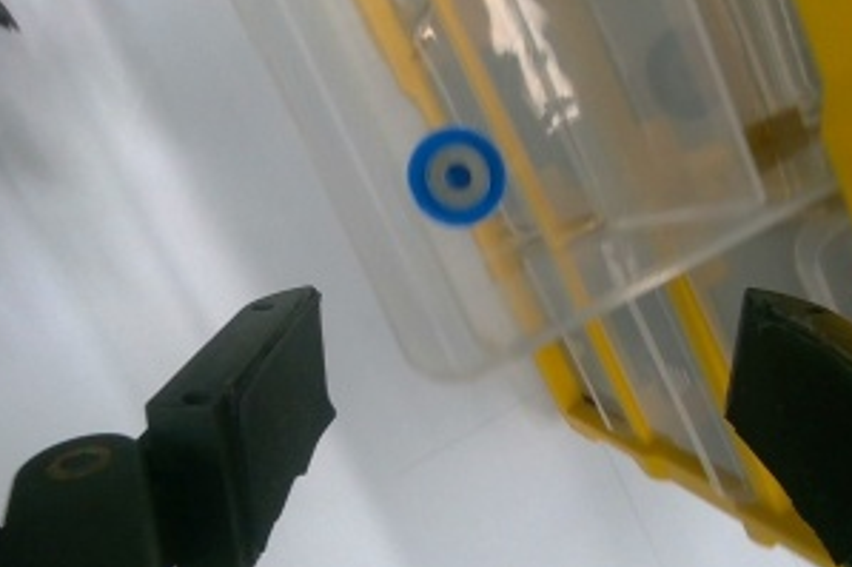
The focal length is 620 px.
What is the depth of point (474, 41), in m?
0.273
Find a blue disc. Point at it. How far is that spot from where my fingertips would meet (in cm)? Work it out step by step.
Where the fingertips would meet: at (526, 360), depth ≈ 11.2 cm
Blue disc: at (454, 166), depth ≈ 17.8 cm
Ahead = object depth - fingertip depth = 17.8 - 11.2 = 6.6 cm
Right of the fingertips ≈ -1.5 cm
Down from the fingertips ≈ -5.1 cm
Total distance = √(ahead² + right² + down²) = √(6.6² + (-1.5)² + (-5.1)²) = 8.5 cm
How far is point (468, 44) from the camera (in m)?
0.277
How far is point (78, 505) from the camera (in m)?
0.060
